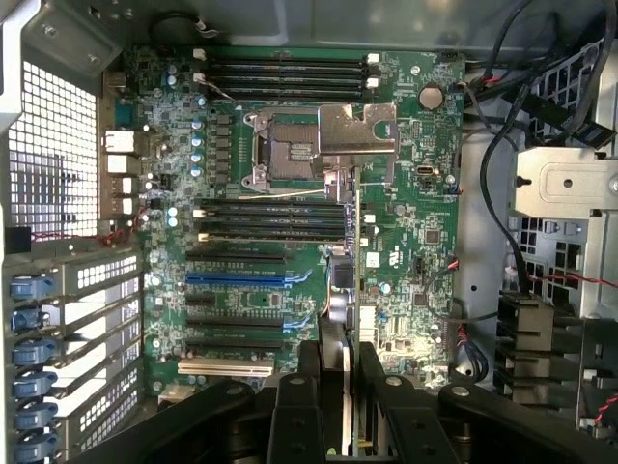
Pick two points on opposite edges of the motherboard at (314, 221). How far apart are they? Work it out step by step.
Physical size ~ 28.6 cm
Opposite edges: (138, 221), (456, 221)
Size in pixels = 456 - 138 = 318 px
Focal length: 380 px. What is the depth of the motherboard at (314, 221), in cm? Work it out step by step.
Distance = focal length * physical size / size in pixels = 380 * 28.6 / 318 = 34.2 cm
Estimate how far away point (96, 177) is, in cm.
30.3
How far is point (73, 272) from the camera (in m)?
0.247
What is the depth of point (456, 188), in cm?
32.3
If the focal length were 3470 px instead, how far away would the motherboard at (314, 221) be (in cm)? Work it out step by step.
Distance = focal length * physical size / size in pixels = 3470 * 28.6 / 318 = 312.1 cm
